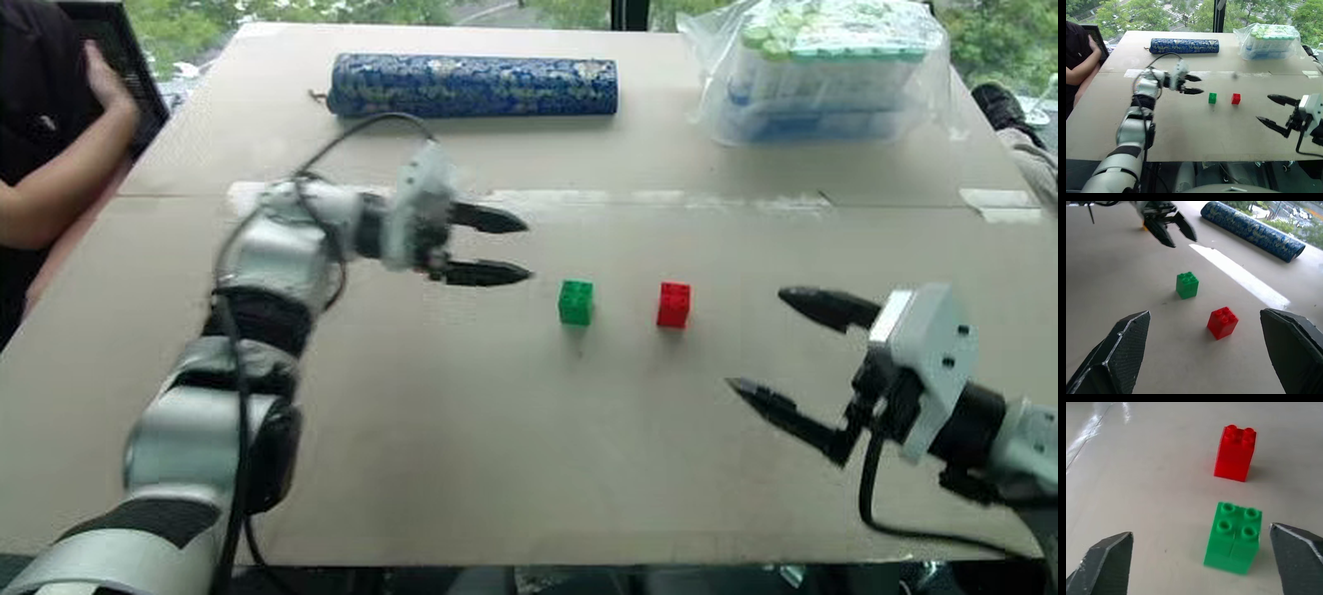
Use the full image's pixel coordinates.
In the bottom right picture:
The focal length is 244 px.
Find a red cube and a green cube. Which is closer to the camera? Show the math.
Red cube: at (1236, 453), depth ≈ 21.7 cm
Green cube: at (1234, 537), depth ≈ 15.3 cm
Depths: 15.3 < 21.7
Closer to the camera: green cube
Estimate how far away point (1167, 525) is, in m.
0.205
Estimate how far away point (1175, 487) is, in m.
0.231
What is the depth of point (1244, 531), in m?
0.152
